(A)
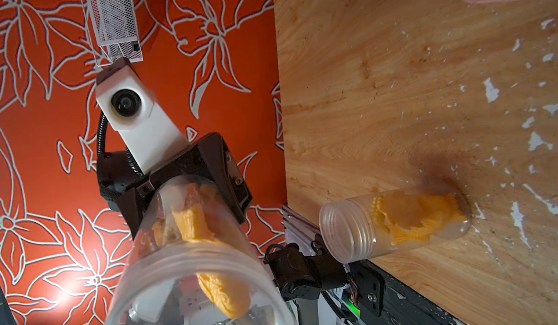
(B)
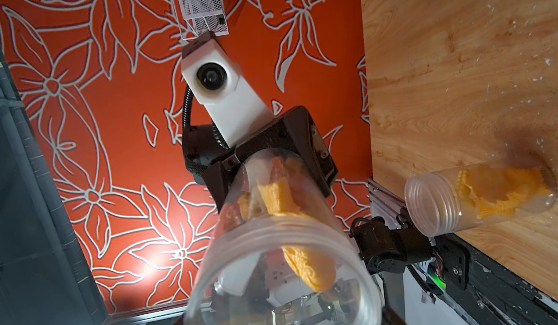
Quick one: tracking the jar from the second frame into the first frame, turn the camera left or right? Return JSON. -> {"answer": "left"}
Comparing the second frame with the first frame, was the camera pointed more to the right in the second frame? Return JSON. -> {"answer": "no"}
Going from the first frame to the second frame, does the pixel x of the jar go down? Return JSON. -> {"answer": "no"}
